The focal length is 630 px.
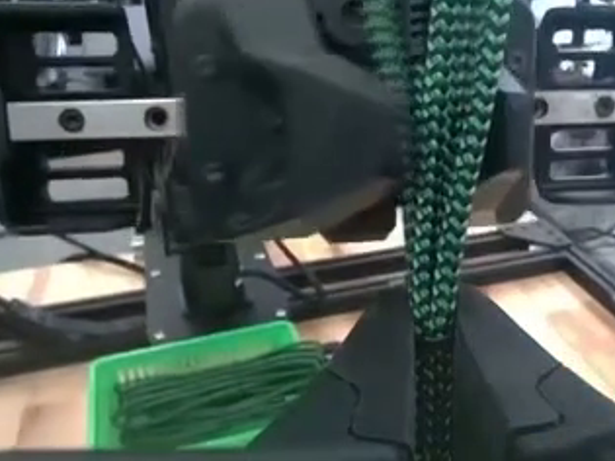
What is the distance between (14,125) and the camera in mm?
158

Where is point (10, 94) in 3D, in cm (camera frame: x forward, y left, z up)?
(15.9, 7.2, 3.3)

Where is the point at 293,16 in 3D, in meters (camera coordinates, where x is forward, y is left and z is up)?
(0.140, 0.003, 0.048)

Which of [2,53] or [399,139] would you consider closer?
[399,139]

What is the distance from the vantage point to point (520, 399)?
67 millimetres

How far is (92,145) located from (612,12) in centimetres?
14.1

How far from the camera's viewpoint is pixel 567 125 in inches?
6.46

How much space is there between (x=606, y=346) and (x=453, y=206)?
52.8cm

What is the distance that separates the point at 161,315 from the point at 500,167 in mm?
507

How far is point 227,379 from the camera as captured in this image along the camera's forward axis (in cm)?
45.0

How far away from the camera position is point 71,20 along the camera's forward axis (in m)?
0.16

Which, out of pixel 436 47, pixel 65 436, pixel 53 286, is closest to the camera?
pixel 436 47

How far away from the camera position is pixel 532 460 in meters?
0.06

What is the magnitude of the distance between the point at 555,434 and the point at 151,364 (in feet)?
1.50

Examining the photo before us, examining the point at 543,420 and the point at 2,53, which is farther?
the point at 2,53

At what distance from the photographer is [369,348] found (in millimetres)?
81

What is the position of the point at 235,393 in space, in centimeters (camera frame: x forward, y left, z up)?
(43.8, 4.8, -10.9)

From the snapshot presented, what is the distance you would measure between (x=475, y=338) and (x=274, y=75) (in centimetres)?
6.8

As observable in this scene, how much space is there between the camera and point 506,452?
0.06m

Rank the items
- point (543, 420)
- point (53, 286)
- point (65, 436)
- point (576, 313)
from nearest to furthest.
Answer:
1. point (543, 420)
2. point (65, 436)
3. point (576, 313)
4. point (53, 286)

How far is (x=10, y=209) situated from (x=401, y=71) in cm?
11.0

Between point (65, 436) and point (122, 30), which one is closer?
point (122, 30)

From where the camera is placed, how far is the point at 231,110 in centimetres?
14.2
